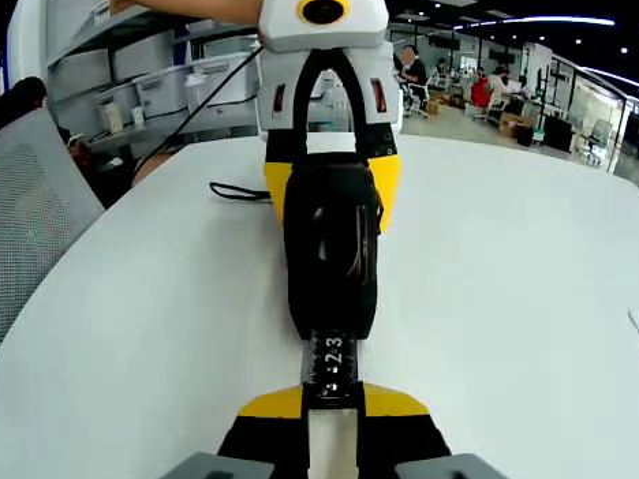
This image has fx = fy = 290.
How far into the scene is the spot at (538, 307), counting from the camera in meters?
Approx. 0.159 m.
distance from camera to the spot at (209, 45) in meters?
Approx. 1.129 m.
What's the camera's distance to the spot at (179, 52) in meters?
Approx. 1.989 m.
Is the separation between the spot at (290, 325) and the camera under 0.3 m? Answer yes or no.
Yes.
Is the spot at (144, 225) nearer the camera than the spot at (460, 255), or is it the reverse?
The spot at (460, 255).
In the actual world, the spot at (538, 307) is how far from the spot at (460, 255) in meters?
Approx. 0.076 m.
